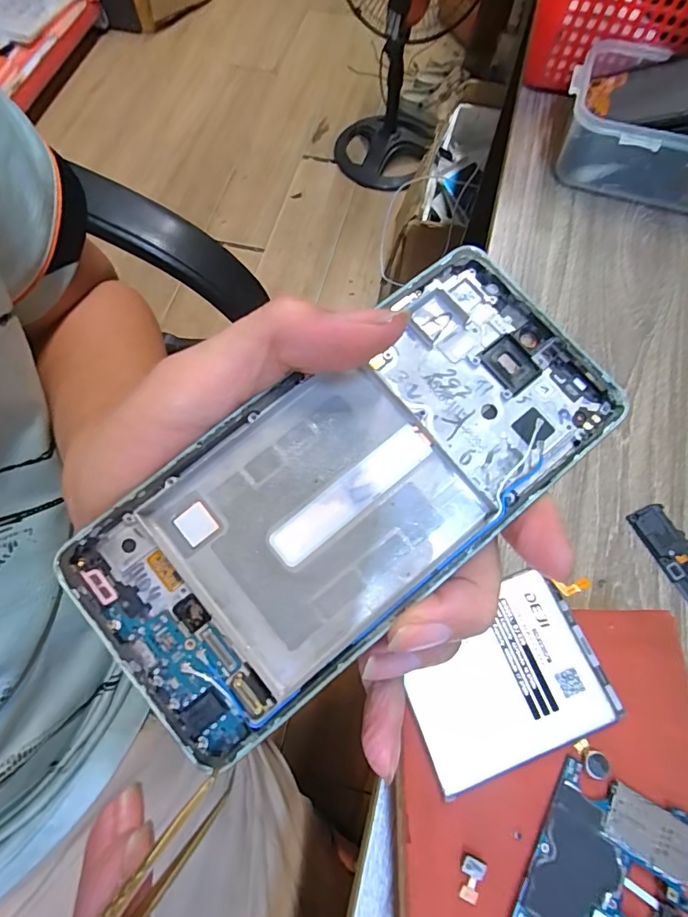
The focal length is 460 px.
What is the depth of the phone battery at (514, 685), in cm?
18.0
